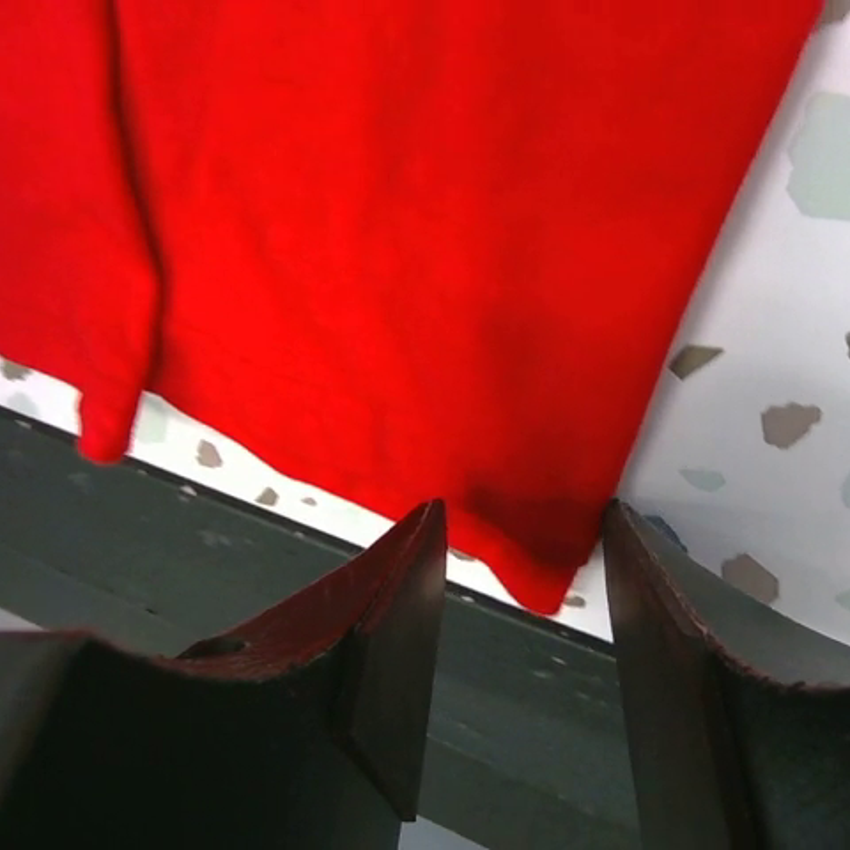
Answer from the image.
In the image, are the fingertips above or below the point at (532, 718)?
above
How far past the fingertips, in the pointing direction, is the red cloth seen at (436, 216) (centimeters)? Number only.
3.0
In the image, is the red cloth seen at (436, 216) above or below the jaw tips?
above
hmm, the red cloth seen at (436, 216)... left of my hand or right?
left
